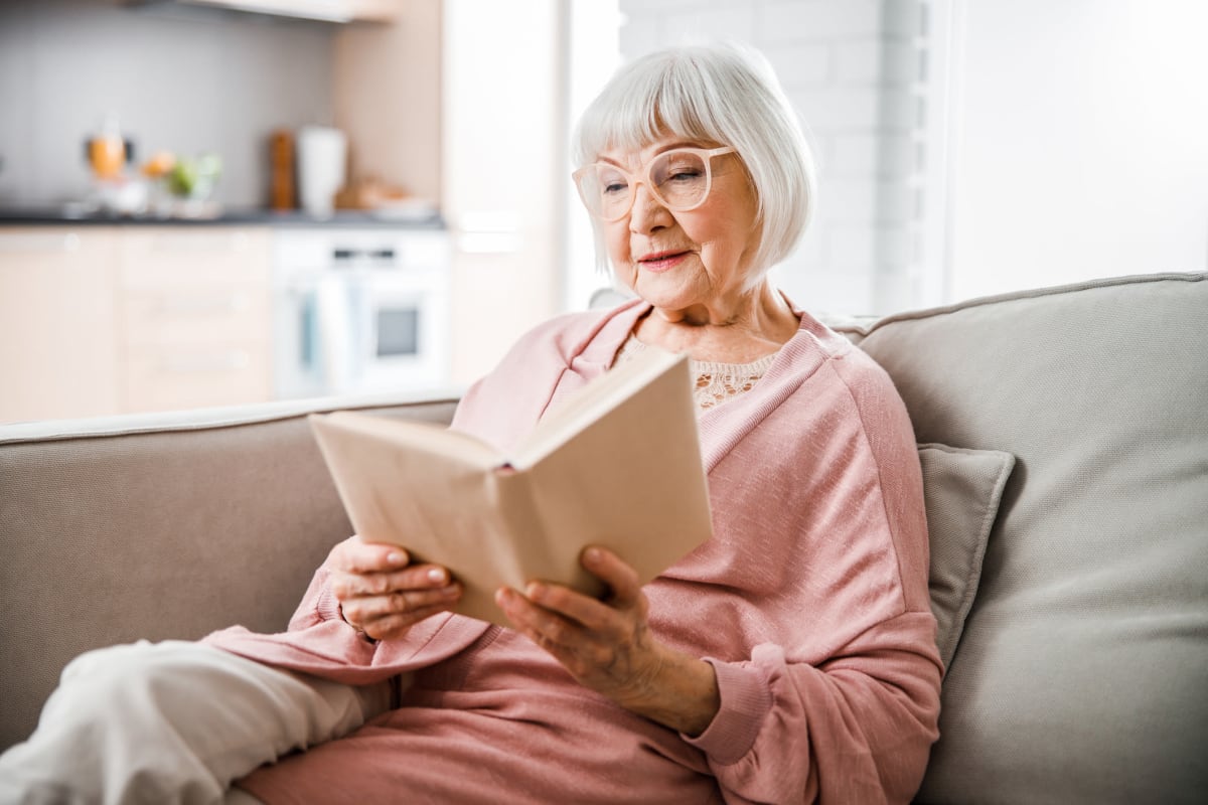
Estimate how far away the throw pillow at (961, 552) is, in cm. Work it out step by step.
Edge pixels: (927, 443), (945, 670)
Physical size ≈ 25.6 cm
Size in the image = √((945 - 927)² + (670 - 443)²) = 228 px
Focal length ≈ 1160 px
Distance = focal length × physical size / size in the image = 1160 × 25.6 / 228 = 130.2 cm
